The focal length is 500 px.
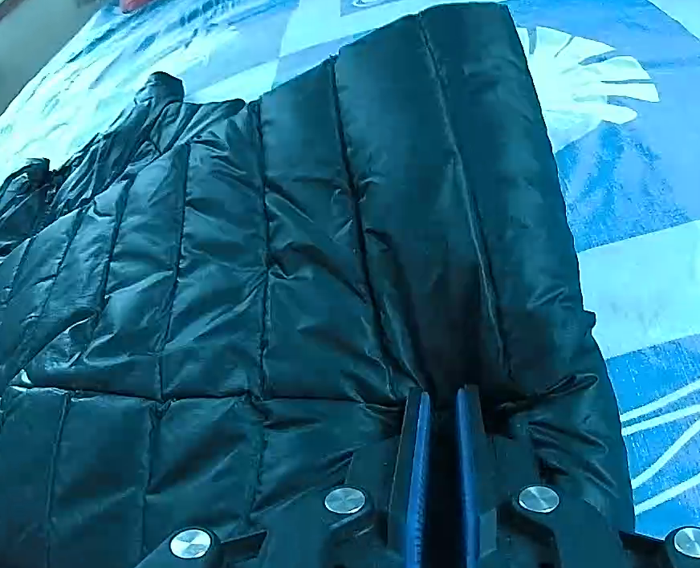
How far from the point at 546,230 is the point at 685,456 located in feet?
0.221

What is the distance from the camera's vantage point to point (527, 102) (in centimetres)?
13.2

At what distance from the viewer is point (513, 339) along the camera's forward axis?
10.9 cm

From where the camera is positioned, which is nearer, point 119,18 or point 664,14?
point 664,14

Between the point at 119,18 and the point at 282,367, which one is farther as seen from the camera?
the point at 119,18

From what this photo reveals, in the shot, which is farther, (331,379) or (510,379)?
(331,379)

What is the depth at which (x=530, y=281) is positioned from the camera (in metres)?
0.111

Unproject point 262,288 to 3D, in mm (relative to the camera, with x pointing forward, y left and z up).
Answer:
(157, 28, -1)

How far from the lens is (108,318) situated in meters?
0.170

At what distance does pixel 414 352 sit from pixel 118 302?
0.379 feet

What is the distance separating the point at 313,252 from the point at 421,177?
0.041m

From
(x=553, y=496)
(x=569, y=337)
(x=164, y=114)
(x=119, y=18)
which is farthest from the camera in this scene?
(x=119, y=18)

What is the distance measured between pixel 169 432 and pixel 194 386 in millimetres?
16

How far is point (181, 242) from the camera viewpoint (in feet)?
0.592

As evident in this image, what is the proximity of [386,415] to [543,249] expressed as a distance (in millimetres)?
57

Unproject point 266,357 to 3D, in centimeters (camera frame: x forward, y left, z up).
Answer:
(14.1, 2.5, -2.1)

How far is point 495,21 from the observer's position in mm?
155

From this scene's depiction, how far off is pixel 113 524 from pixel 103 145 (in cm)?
25.4

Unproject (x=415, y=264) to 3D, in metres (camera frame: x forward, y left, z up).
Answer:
(0.131, -0.017, 0.005)

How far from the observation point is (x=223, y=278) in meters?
0.164

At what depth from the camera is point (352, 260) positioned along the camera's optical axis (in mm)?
147

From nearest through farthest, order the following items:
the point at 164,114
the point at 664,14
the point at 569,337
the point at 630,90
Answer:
the point at 569,337 < the point at 630,90 < the point at 664,14 < the point at 164,114

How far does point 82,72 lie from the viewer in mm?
702
